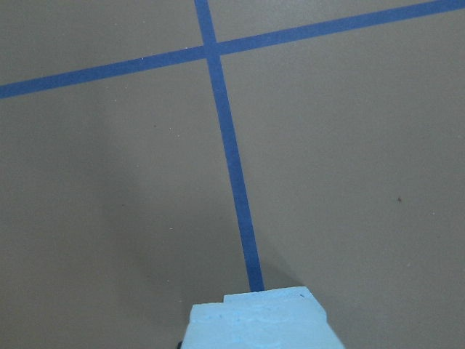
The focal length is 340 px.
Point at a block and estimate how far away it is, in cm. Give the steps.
Location: (281, 318)
Opposite edges: (190, 317), (325, 317)
Size in the image = 325 - 190 = 135 px
Actual size ≈ 6.1 cm
Distance from the camera = focal length × actual size / size in the image = 340 × 6.1 / 135 = 15.4 cm
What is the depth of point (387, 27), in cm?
25.3
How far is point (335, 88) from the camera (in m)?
0.25
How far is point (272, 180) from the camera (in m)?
0.25
